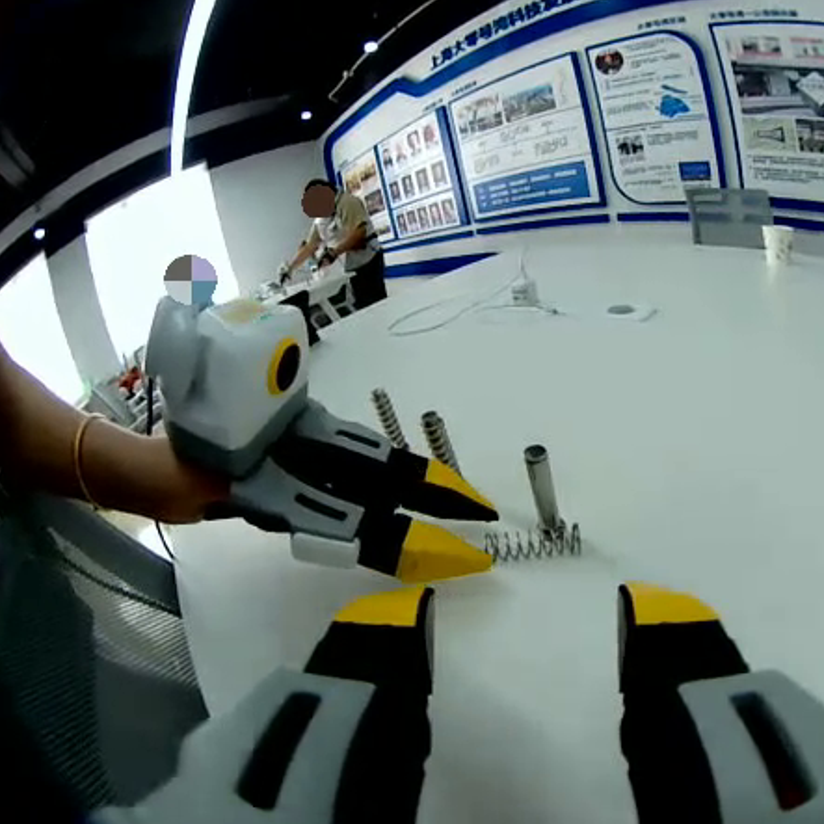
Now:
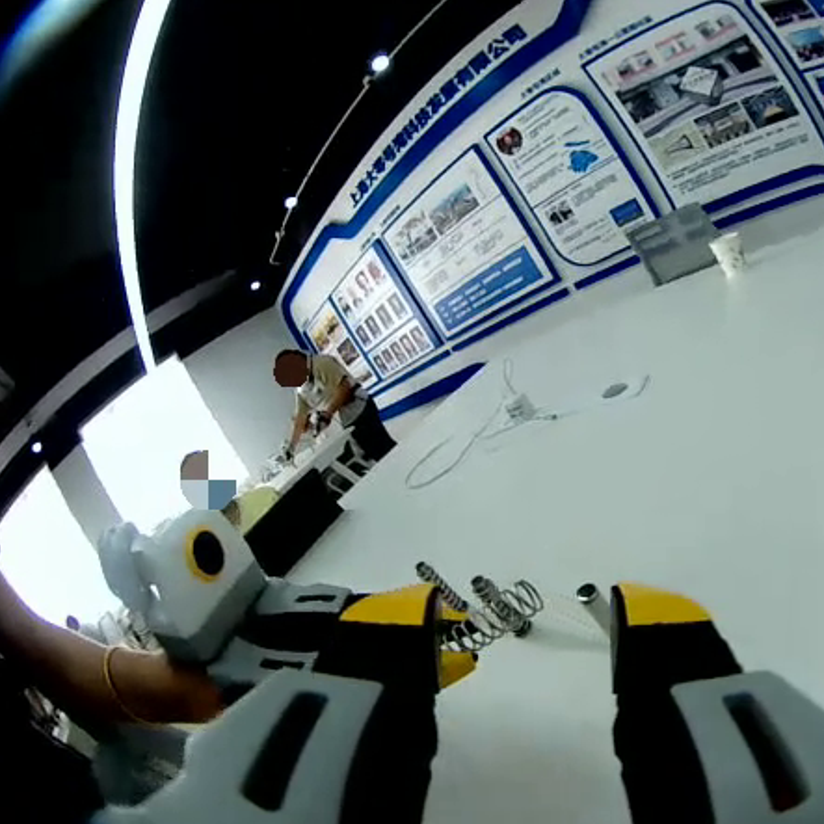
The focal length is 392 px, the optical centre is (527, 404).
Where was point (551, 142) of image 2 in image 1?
[649, 78]
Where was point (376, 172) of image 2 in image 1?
[466, 44]
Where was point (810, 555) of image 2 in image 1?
[759, 515]
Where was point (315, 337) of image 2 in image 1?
[347, 180]
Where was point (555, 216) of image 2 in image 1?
[624, 146]
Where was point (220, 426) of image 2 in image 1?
[225, 239]
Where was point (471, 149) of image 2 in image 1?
[568, 55]
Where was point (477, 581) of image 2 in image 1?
[428, 415]
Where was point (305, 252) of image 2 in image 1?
[367, 97]
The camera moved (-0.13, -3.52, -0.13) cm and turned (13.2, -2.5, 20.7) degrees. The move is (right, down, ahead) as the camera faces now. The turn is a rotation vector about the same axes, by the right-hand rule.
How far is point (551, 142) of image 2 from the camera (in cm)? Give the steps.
In image 1: (649, 78)
Lens distortion: too large to triangulate
Estimated depth ≈ 189.1 cm
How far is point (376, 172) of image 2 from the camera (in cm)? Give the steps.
In image 1: (466, 44)
Lens distortion: too large to triangulate
Estimated depth ≈ 251.5 cm
